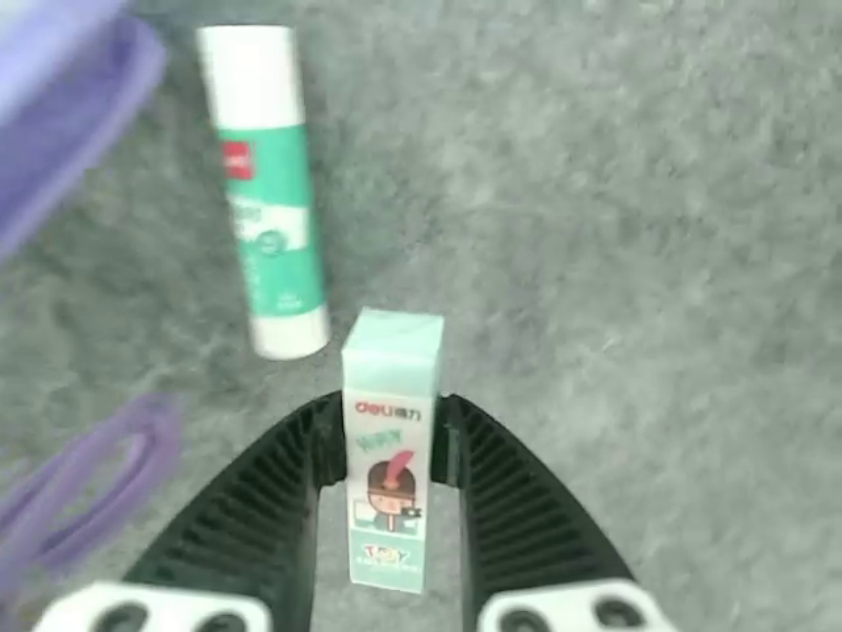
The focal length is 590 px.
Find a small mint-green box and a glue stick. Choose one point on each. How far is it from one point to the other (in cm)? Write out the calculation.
Small mint-green box: pixel (390, 494), depth ≈ 13.1 cm
Glue stick: pixel (267, 237), depth ≈ 14.8 cm
Offset across the image ≈ 6.7 cm
Depth offset = 14.8 − 13.1 = 1.7 cm
Distance = √(offset across the image² + depth offset²) = √(6.7² + 1.7²) = 6.9 cm
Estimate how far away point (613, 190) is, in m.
0.159
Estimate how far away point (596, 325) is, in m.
0.176
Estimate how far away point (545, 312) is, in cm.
17.5
